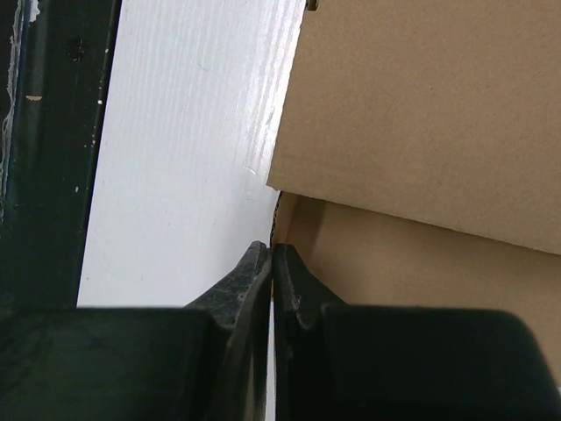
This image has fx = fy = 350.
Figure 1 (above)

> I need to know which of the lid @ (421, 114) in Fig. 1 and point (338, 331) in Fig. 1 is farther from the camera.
The lid @ (421, 114) in Fig. 1.
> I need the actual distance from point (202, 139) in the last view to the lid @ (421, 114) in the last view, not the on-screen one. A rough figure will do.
119 mm.
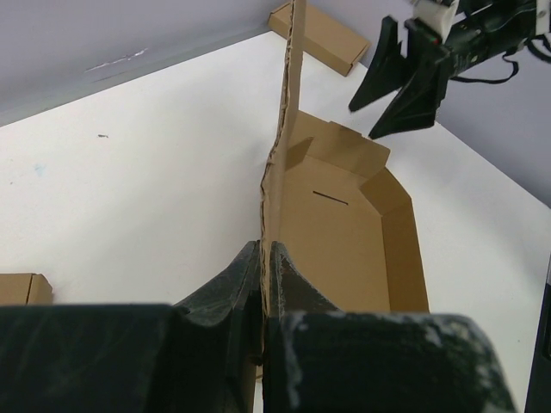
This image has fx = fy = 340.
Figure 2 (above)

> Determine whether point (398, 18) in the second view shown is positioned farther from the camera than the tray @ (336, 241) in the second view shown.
Yes.
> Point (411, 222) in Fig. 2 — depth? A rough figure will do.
466 mm.
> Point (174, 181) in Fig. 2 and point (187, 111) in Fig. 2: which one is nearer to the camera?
Point (174, 181) in Fig. 2.
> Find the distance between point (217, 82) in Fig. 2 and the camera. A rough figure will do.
567 mm.
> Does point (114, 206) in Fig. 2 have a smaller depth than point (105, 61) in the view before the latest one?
No.
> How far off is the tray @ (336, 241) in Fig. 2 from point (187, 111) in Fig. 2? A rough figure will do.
293 mm.
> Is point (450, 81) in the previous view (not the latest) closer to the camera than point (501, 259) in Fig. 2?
Yes.
